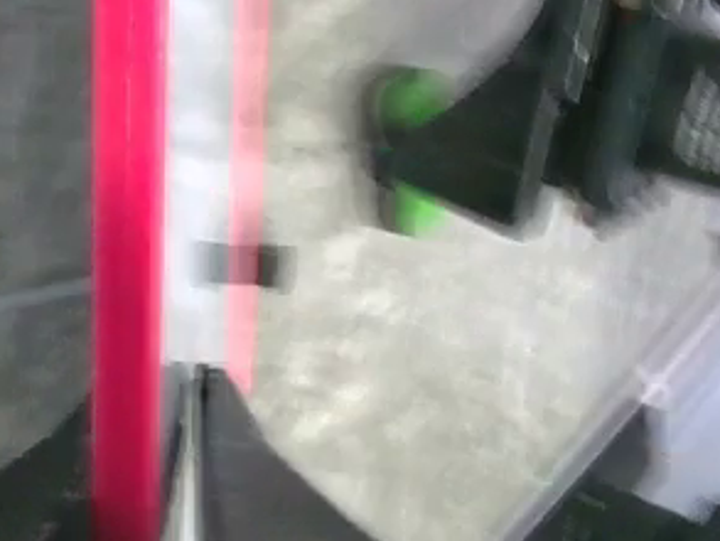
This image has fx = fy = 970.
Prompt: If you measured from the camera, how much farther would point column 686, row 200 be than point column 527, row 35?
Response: 35.7 centimeters more distance.

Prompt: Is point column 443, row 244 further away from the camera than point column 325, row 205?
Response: Yes

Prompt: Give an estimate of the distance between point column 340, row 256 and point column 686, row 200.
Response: About 35.5 centimeters, straight-line.

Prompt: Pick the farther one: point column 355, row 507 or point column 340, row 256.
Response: It would be point column 340, row 256.

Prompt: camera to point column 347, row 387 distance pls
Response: Depth: 46.5 centimeters.

